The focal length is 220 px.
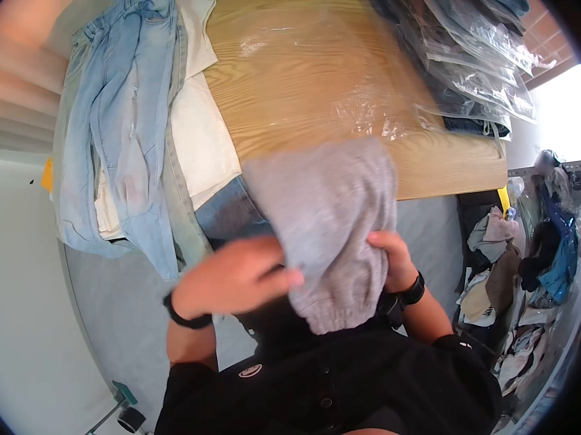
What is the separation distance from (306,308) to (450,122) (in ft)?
1.35

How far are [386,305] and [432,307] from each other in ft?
0.35

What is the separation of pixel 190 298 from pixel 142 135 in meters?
0.31

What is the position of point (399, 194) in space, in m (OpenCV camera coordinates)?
(0.181, -0.037, 0.335)

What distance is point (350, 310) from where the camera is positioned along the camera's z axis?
241mm

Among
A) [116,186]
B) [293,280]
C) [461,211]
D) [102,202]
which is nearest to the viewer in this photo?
[293,280]

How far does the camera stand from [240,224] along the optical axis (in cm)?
35.4

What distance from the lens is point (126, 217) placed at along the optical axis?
30.7 cm

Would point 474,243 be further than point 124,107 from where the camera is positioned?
Yes

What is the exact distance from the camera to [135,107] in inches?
12.79

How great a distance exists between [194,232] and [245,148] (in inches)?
6.47

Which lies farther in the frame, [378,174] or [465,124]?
[465,124]

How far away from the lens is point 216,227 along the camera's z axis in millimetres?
348

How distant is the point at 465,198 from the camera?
967 millimetres

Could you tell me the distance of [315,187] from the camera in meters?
0.23

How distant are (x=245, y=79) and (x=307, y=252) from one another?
326mm

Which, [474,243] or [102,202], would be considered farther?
[474,243]

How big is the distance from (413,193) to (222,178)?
0.32 m

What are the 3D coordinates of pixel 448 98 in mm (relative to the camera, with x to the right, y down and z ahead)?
(303, -216, 293)

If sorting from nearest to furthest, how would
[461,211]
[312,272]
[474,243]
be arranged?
[312,272] → [474,243] → [461,211]

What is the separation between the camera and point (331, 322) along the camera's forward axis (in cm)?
23.9

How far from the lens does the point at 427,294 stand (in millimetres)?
312

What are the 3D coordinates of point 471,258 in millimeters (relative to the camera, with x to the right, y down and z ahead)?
(1032, 242, 932)
